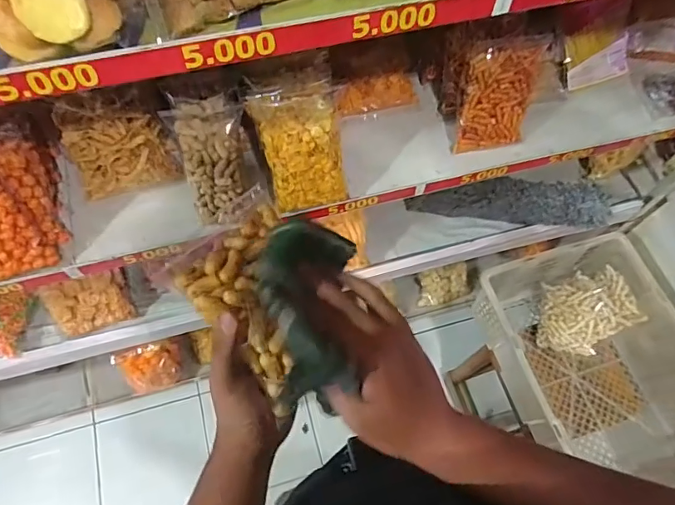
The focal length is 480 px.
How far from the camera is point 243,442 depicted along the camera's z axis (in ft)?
1.28

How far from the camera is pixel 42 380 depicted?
47.12 inches

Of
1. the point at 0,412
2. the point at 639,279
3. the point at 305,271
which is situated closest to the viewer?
the point at 305,271

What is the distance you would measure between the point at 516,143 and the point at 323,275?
1.463ft

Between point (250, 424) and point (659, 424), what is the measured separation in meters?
1.00

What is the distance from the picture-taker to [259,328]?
390mm

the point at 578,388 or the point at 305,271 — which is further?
the point at 578,388

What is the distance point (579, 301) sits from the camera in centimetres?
102.2

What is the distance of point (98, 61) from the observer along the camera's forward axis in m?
0.37

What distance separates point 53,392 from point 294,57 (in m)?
1.07

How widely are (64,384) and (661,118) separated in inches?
54.81

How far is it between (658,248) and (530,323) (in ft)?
1.07

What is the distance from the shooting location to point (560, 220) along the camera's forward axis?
0.96 meters

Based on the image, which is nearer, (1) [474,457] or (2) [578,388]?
(1) [474,457]

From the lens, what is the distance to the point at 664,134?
730 millimetres

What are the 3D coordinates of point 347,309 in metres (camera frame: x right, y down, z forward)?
(0.009, 0.047, 0.393)

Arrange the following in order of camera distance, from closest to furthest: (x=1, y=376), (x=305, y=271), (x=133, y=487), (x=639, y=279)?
(x=305, y=271) → (x=1, y=376) → (x=639, y=279) → (x=133, y=487)

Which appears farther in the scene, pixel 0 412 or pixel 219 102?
pixel 0 412

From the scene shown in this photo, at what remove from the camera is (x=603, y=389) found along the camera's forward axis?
1046mm

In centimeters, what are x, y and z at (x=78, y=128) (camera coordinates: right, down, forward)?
(-31.7, -15.2, 58.8)

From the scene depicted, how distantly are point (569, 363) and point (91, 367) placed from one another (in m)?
1.17

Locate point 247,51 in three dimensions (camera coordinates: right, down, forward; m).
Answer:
(-0.074, -0.164, 0.392)

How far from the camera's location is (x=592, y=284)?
1071 mm
